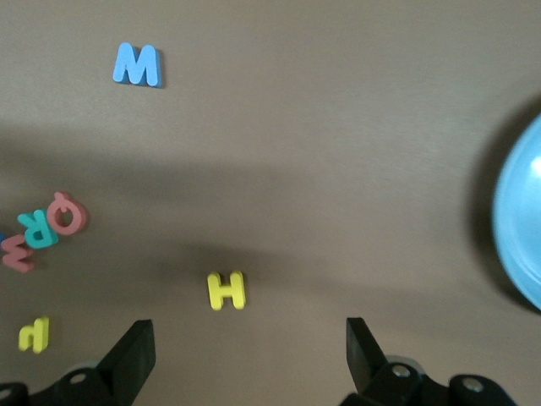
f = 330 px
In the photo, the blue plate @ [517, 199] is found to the right of the gripper.
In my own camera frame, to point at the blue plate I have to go up.
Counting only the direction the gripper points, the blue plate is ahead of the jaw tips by nine centimetres.
